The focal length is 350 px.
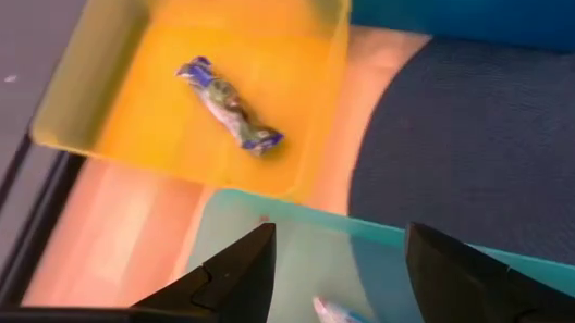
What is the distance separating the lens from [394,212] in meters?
0.279

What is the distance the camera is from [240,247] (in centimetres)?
8.5

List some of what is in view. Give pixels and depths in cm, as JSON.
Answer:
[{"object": "teal tray", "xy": [381, 284], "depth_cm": 26.4}]

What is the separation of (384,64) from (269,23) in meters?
0.122

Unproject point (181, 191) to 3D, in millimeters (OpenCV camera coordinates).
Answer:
(-101, 29, 338)

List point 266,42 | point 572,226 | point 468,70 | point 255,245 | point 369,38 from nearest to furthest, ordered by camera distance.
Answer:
1. point 255,245
2. point 572,226
3. point 468,70
4. point 369,38
5. point 266,42

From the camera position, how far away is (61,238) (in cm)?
35.4

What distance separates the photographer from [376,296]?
0.862 ft

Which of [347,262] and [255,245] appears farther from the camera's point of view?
[347,262]

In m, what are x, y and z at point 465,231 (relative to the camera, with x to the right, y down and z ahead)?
(0.135, 0.053, 0.261)

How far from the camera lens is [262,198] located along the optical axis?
0.251 m

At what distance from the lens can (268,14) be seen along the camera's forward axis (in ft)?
1.137

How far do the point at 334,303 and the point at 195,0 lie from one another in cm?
31.7

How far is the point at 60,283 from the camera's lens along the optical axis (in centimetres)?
33.8

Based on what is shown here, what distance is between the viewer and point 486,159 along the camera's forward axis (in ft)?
0.900

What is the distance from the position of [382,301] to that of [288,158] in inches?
5.64

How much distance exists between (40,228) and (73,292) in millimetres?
75

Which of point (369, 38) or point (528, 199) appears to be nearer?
point (528, 199)
